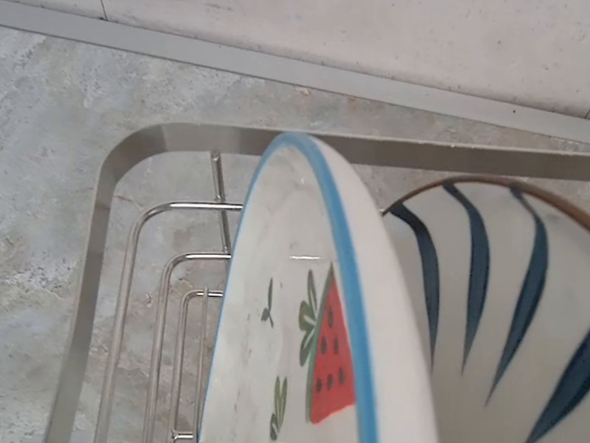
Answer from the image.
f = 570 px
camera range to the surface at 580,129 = 0.383 m
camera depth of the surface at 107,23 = 0.405 m
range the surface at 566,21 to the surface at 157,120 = 0.251 m
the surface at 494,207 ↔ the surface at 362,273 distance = 0.077 m
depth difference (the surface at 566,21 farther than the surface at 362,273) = 0.274 m
